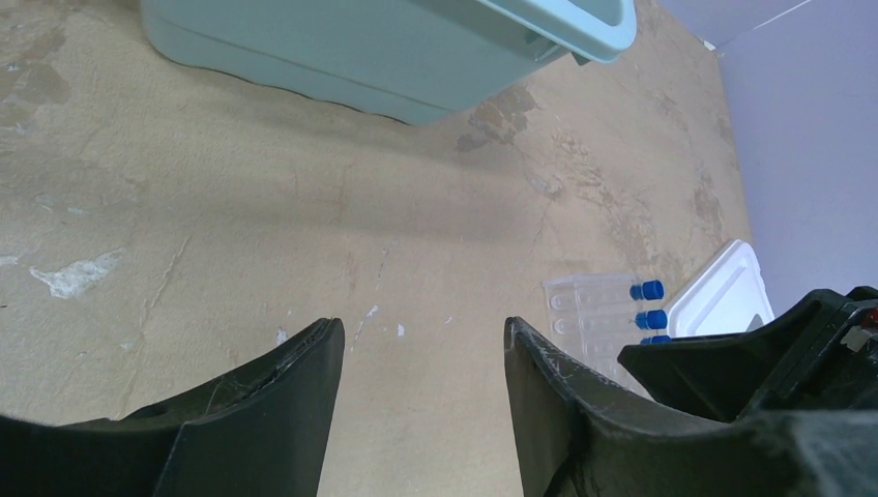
<question>Please say distance from gripper finger tip until the pale blue plastic tub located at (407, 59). Answer in inches. Format: JSON</question>
<answer>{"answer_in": 5.3}</answer>
